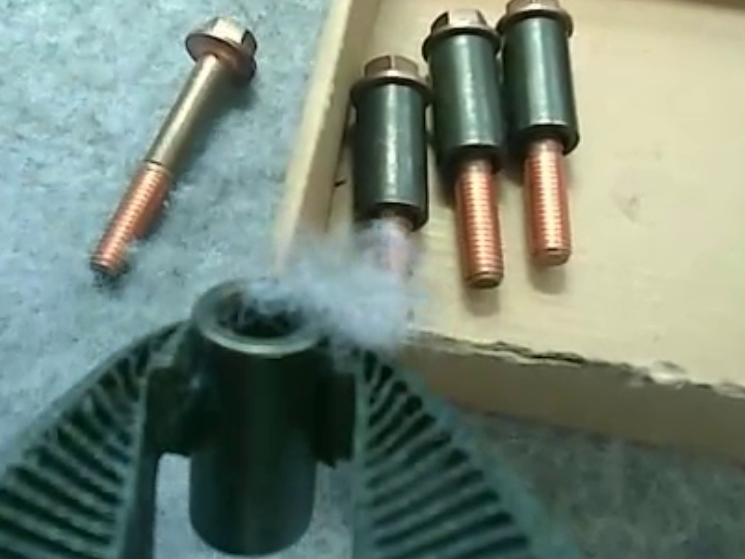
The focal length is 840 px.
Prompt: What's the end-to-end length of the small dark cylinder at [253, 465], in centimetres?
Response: 3.6 centimetres

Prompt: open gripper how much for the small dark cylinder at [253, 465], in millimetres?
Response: 15 millimetres

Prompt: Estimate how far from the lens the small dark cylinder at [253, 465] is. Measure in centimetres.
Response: 11.6 centimetres

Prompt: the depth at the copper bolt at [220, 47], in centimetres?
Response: 22.0 centimetres

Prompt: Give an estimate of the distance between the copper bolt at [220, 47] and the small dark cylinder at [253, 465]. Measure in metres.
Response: 0.129 metres

